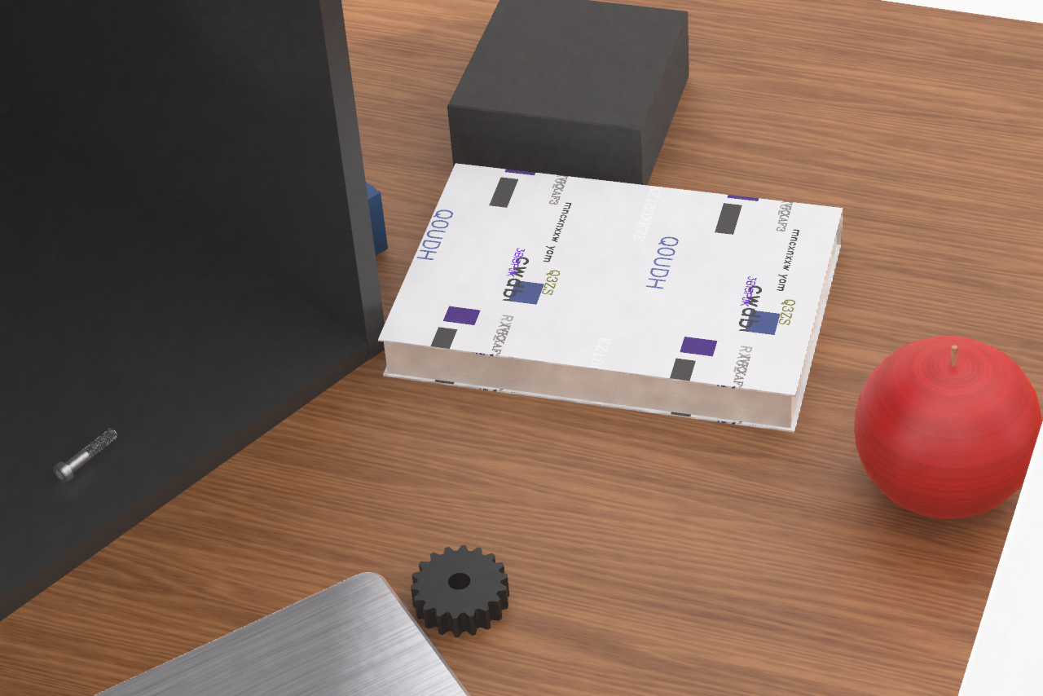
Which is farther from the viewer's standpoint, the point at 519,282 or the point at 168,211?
the point at 168,211

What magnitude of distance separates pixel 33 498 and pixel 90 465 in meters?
0.030

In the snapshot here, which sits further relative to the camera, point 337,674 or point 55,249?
point 55,249

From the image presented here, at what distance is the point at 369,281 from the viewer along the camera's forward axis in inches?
44.41

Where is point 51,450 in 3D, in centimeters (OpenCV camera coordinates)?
(-21.5, 4.7, 110.7)

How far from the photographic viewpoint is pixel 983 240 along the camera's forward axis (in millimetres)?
1193

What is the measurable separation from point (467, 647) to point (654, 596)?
0.084 m

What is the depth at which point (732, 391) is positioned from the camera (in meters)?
1.097

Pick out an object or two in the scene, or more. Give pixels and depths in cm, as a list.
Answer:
- gear [459, 591]: 102.8 cm
- book [617, 296]: 114.3 cm

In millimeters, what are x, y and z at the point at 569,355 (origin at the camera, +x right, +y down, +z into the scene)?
(22, 4, 1115)

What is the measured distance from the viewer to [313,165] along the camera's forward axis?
1095 millimetres

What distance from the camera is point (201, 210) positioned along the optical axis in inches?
47.29

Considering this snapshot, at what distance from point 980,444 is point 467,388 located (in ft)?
0.832

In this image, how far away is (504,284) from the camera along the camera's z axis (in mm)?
1154

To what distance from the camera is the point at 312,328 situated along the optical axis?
3.798ft

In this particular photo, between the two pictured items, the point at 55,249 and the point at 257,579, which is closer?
the point at 257,579

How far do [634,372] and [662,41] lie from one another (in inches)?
9.05

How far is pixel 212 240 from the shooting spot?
1210 millimetres
